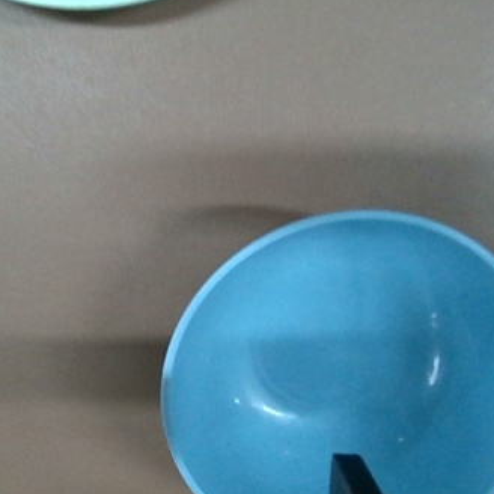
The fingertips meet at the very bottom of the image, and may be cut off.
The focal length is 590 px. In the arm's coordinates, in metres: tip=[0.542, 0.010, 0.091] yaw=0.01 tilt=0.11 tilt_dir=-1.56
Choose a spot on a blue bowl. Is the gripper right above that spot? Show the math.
Blue bowl: pixel (369, 333)
Going straight down, the gripper lands at: (167, 412)
Error right in the image: about 0.086 m
Error up in the image: about 0.012 m
Image right, in the arm's axes = (cos(yaw), sin(yaw)) = (cos(0.01), sin(0.01)) = (1.000, 0.010)
Image up, in the arm's axes = (-sin(yaw), cos(yaw)) = (-0.010, 1.000)
Move = error right * image right + error up * image up = 0.086 * (1.000, 0.010) + 0.012 * (-0.010, 1.000) = (0.086, 0.013) m
Goal = tip + move = (0.542, 0.010) + (0.086, 0.013) = (0.628, 0.023) m
Length of the move = sqrt(0.086^2 + 0.013^2) = 0.087 m
Lined up (within 0.02 m)? 0.087 >= 0.02, so no
